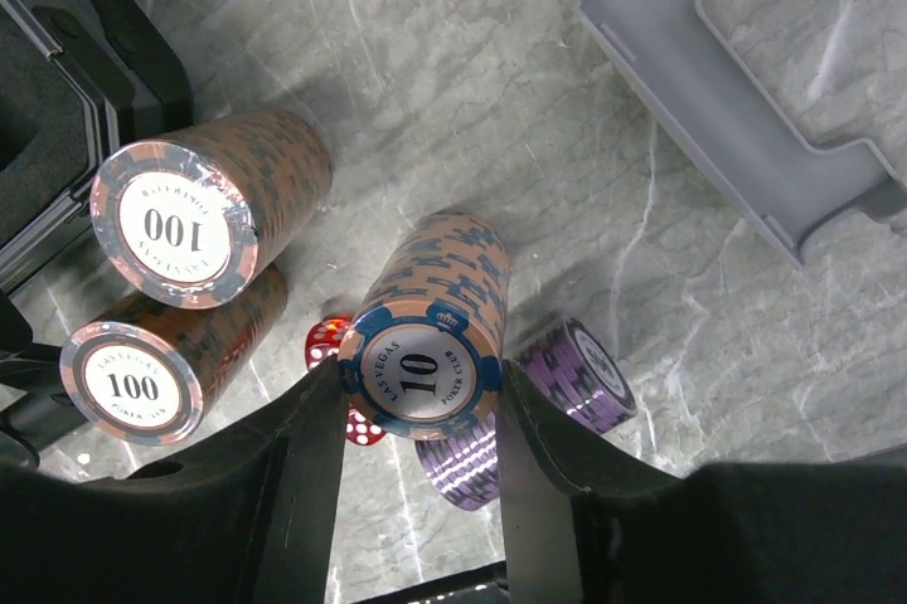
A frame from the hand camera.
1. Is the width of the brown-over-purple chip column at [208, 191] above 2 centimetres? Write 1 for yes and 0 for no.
1
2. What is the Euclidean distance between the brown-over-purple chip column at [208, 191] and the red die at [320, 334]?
Just about 87 millimetres.
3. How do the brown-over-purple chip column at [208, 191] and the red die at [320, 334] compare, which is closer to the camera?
It looks like the brown-over-purple chip column is nearer.
